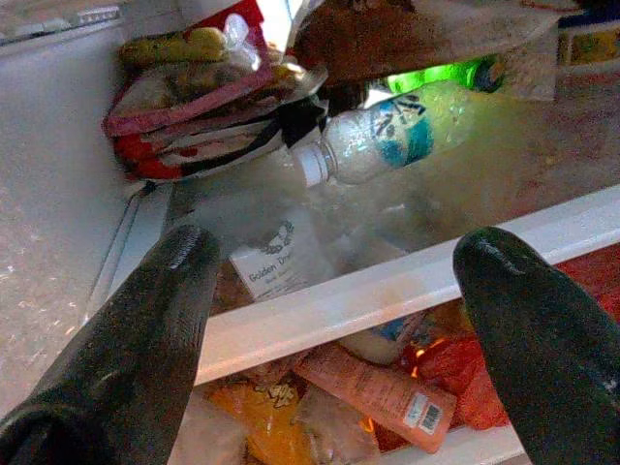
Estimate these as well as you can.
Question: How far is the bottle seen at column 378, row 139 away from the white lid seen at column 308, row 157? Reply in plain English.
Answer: Roughly 0.051m.

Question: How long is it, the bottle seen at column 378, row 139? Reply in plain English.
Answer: Best guess, 0.126m.

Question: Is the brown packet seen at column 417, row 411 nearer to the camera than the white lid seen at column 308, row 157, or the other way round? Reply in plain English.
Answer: The closer one is the white lid.

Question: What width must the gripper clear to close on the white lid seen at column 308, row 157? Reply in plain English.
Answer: Around 0.019m across.

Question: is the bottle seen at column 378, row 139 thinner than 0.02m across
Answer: no

